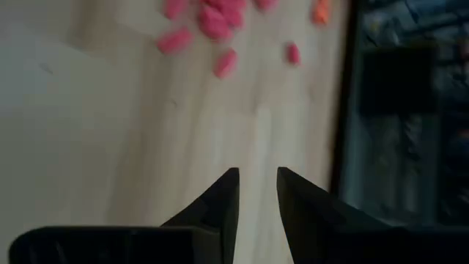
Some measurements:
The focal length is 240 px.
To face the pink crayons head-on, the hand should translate 3.1 centimeters left and 6.9 centimeters up.
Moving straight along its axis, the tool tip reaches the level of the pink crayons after 11.8 centimeters.
